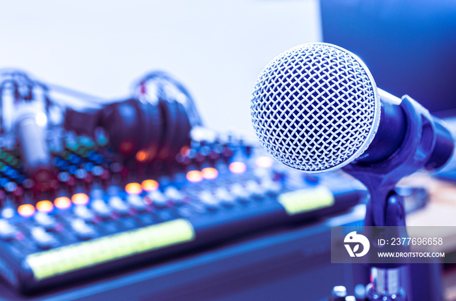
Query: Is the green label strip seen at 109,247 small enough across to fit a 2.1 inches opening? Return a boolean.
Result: True
